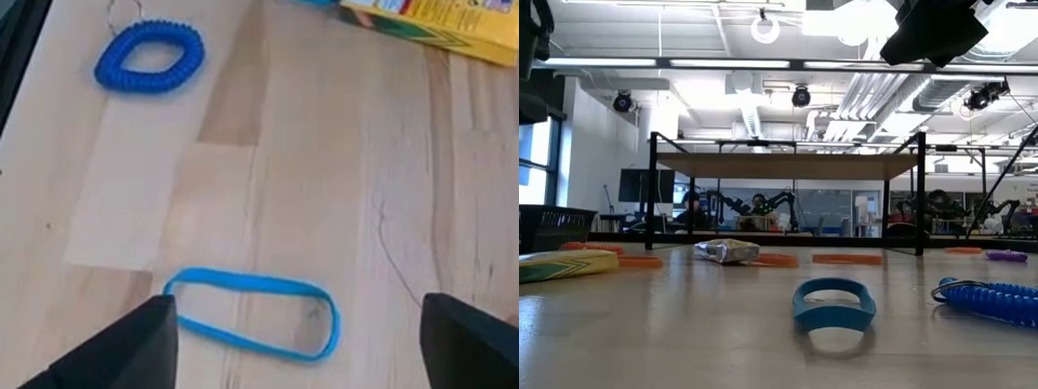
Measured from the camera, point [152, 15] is 33 cm away.
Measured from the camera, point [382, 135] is 29 cm away.
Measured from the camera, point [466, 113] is 29 cm away.
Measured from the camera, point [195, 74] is 31 cm away.
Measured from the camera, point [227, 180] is 28 cm away.
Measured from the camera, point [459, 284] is 25 cm away.
